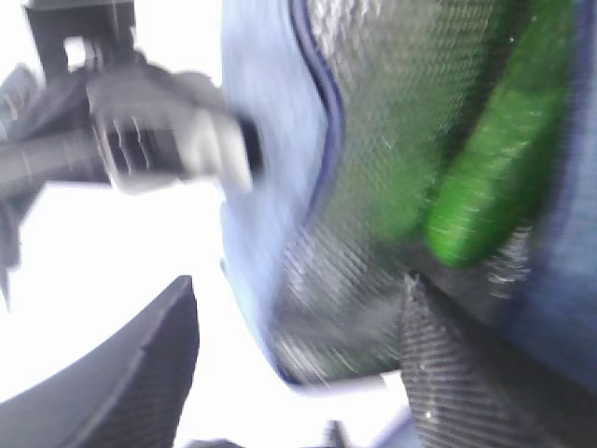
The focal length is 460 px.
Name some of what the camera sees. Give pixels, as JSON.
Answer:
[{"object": "green cucumber", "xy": [484, 158]}]

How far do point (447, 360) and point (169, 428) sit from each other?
5.8cm

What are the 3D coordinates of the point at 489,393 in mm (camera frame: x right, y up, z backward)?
(29, -28, -70)

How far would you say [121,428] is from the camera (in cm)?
7.0

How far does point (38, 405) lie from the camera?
2.55 inches

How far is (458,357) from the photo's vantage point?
0.268 feet

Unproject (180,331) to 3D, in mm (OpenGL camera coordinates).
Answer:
(-26, -27, -101)

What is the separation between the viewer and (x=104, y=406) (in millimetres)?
65

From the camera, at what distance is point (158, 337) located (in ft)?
0.287

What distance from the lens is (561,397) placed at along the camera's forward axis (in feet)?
0.221

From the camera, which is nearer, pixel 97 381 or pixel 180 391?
pixel 97 381

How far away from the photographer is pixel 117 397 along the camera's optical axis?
68 mm

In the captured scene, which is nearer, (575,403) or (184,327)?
(575,403)

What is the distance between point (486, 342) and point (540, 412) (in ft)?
0.070

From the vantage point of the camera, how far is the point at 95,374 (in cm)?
7.4

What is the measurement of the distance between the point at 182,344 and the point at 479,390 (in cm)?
6.3

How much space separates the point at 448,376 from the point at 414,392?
0.022 meters
